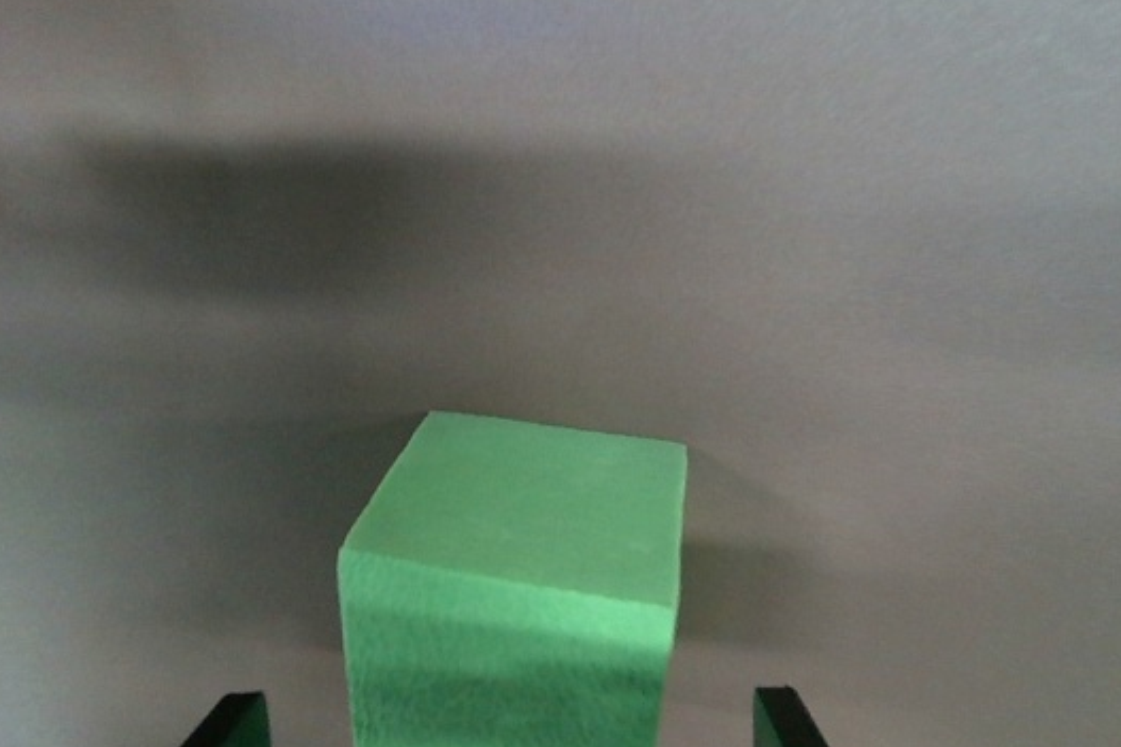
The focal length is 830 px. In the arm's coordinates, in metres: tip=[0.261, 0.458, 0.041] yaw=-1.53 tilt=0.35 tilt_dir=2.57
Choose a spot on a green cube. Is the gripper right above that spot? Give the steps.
Green cube: at (509, 567)
Going straight down, the gripper lands at: (514, 701)
Error right in the picture ≈ 0.005 m
Error up in the picture ≈ 0.042 m
Picture right, in the arm's axes = (cos(yaw), sin(yaw)) = (cos(-1.53), sin(-1.53)) = (0.041, -0.999)
Picture up, in the arm's axes = (-sin(yaw), cos(yaw)) = (0.999, 0.041)
Move = error right × picture right + error up × picture up = 0.005 × (0.041, -0.999) + 0.042 × (0.999, 0.041) = (0.042, -0.003) m
Target = tip + move = (0.261, 0.458) + (0.042, -0.003) = (0.303, 0.455) m
Distance to move = √(0.042² + (-0.003)²) = 0.042 m
Lined up (within 0.02 m)? 0.042 ≥ 0.02, so no
